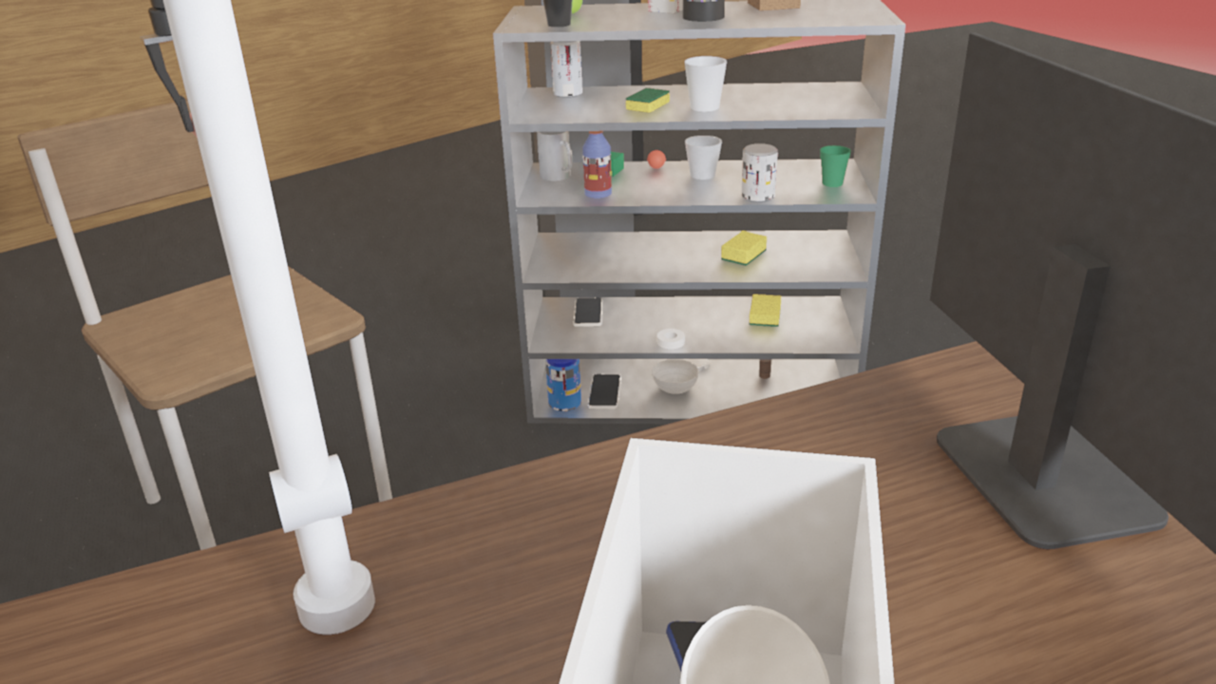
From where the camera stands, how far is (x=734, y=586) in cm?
86.0

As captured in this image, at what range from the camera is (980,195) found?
3.745 ft

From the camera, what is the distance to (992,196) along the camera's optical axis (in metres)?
1.119

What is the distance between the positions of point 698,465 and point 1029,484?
482mm

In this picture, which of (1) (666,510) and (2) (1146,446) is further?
(2) (1146,446)

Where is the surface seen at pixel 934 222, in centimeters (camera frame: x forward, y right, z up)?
(342.4, 116.6, 42.6)

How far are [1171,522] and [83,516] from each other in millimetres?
2097

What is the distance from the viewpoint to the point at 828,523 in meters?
0.806

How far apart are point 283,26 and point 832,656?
3685mm

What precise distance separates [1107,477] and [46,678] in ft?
3.643

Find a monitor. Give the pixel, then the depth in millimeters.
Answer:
(1084,298), 947 millimeters

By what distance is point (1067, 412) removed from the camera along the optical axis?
1016 mm

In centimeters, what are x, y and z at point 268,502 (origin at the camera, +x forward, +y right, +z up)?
(215.4, -76.4, -36.0)

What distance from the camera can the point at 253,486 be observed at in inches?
86.79

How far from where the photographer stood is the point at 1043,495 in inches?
41.51

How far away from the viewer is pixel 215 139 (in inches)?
27.09

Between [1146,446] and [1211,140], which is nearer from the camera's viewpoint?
[1211,140]

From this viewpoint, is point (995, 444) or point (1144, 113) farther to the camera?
point (995, 444)
